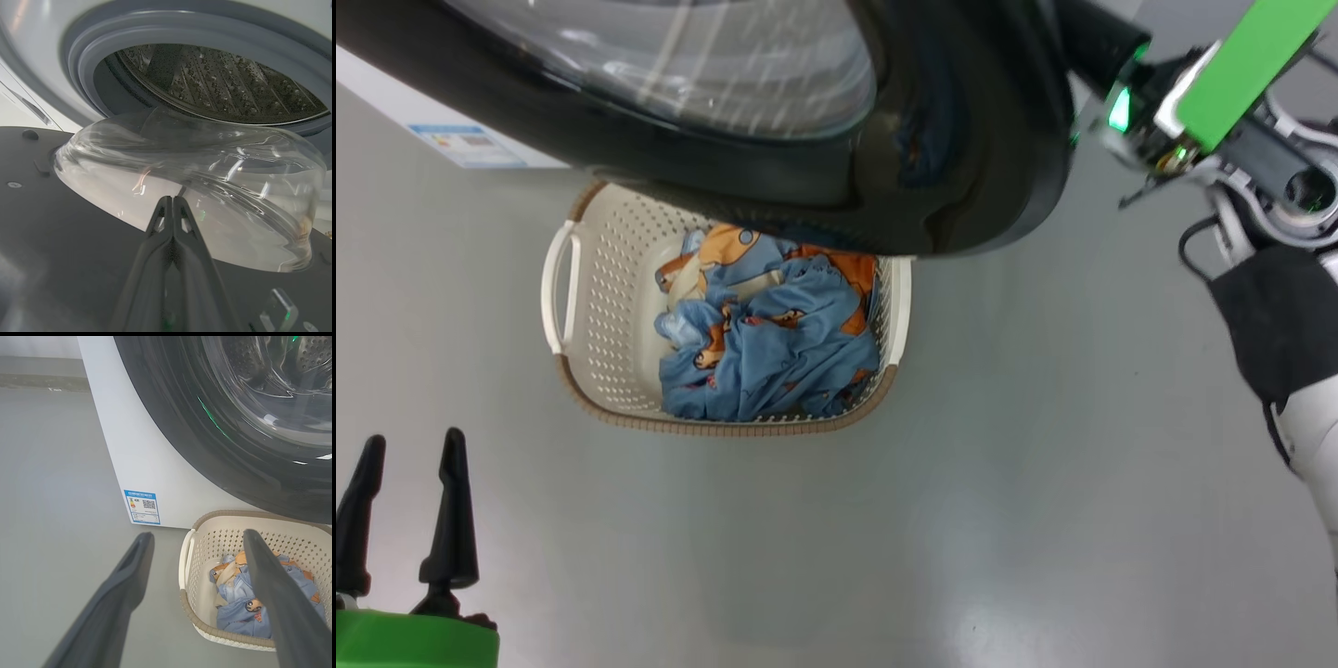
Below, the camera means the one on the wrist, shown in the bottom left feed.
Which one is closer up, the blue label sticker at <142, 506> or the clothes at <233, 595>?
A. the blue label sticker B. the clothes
B
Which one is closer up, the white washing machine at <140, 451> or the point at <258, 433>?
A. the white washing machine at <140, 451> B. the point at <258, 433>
B
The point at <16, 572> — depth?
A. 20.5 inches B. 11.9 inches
A
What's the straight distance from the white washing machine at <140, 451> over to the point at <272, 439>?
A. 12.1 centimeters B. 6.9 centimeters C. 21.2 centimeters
C
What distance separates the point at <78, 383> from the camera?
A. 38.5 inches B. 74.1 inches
A
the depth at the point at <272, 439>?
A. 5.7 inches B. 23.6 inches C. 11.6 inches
C
